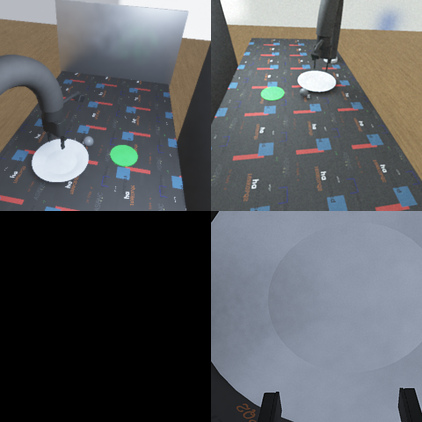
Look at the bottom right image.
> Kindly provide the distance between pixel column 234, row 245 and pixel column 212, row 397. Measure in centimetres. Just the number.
13.4
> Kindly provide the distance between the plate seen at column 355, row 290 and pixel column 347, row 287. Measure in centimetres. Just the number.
0.5
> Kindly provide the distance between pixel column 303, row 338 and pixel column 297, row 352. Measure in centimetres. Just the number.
1.2
